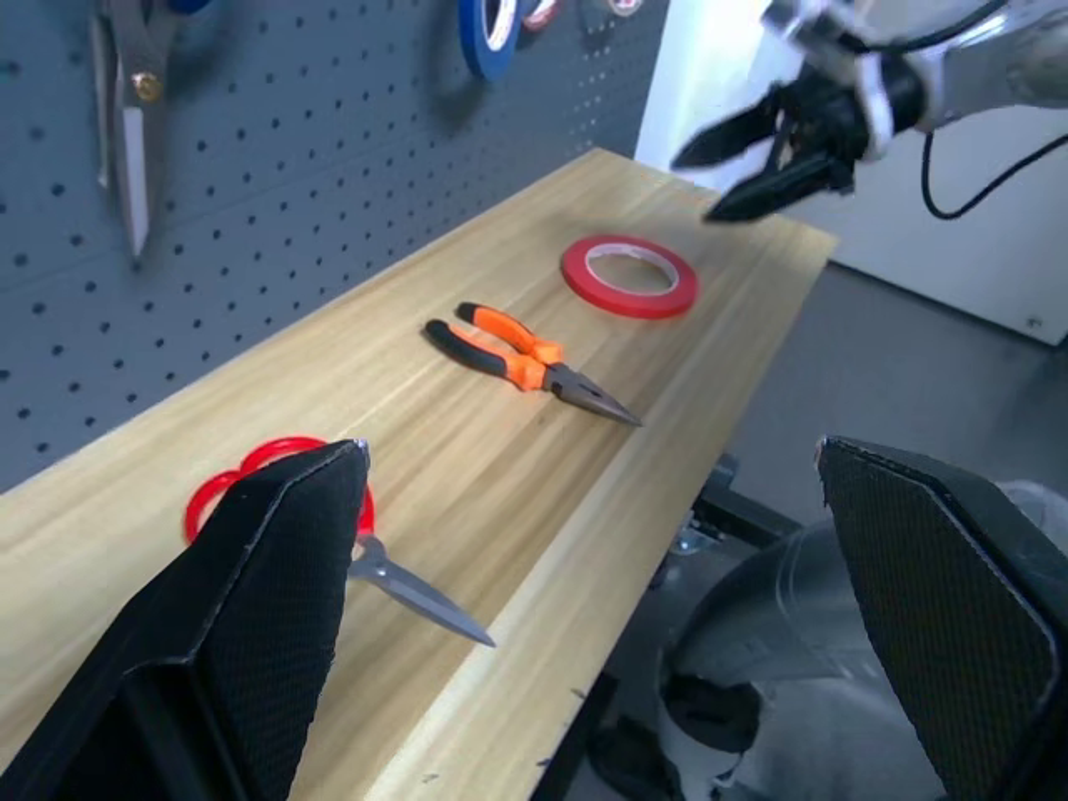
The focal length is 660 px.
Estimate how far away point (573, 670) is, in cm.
29.8
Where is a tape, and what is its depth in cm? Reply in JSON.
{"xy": [676, 299], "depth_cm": 52.5}
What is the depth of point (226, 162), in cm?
34.2
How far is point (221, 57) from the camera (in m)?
0.311
